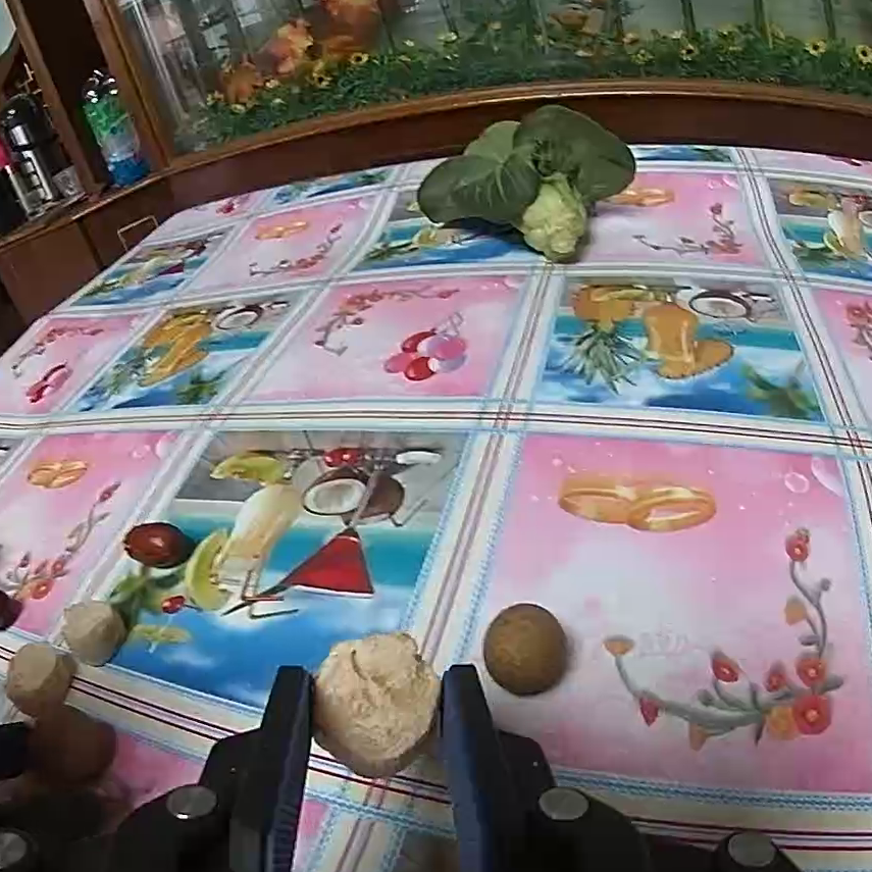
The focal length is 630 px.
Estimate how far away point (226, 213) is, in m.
0.539
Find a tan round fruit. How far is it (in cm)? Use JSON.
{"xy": [522, 646], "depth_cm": 14.5}
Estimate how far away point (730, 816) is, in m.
0.117
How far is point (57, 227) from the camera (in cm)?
122.8
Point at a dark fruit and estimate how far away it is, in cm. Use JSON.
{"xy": [154, 544], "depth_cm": 22.2}
